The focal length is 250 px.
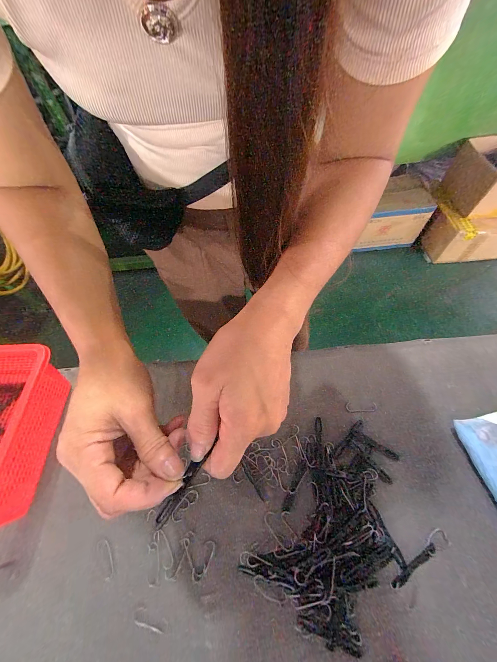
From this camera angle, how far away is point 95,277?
0.228m

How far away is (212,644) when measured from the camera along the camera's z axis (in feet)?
0.896

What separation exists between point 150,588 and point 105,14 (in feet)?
1.693

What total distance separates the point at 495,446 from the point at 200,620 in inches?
16.46

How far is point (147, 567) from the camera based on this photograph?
307 mm

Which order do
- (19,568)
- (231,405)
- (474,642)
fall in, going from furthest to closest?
(19,568) > (474,642) > (231,405)

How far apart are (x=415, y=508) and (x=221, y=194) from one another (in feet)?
1.560

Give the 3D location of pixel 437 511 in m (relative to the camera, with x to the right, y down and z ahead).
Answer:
(0.239, 0.228, 0.314)

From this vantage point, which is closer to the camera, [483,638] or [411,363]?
[483,638]

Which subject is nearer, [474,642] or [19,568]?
[474,642]

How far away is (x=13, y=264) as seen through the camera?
1105mm

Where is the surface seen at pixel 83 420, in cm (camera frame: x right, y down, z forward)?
(-10.2, 5.6, 15.5)

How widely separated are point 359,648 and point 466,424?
28.6 centimetres

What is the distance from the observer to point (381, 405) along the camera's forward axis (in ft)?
1.270

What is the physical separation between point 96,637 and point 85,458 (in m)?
0.310

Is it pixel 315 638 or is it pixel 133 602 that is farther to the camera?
pixel 133 602

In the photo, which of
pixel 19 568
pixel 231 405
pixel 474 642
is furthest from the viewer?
pixel 19 568

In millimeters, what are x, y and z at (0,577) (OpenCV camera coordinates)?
(-311, 309, 311)

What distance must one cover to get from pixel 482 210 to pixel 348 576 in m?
1.532

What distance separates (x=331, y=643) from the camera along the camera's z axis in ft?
0.862

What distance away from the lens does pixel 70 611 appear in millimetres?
294

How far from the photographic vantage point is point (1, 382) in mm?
428

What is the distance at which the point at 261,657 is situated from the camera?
0.876 feet
